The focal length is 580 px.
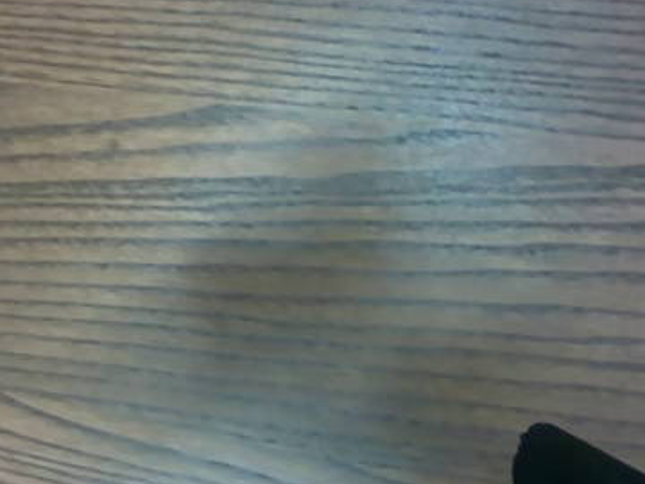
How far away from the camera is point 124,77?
0.202 metres

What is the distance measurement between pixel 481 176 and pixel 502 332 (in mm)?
52

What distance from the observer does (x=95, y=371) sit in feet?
0.691

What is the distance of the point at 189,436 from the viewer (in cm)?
21.1

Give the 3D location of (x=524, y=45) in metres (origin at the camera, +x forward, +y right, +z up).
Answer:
(0.196, 0.063, 0.063)

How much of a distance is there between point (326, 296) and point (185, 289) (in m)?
0.051

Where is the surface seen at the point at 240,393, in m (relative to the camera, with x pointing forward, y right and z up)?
(0.209, -0.030, -0.055)

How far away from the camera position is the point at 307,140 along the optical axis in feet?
0.660

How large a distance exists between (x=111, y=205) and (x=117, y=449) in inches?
3.65

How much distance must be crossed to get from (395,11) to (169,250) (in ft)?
0.368

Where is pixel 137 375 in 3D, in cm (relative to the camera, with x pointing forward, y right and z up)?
(21.0, -6.9, -5.0)

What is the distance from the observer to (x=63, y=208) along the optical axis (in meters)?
0.206

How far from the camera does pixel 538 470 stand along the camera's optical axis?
0.313ft

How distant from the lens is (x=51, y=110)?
204 millimetres

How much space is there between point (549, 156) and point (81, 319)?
173mm

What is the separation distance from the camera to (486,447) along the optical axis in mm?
206

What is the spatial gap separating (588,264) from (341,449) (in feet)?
0.337

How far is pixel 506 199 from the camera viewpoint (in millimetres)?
200
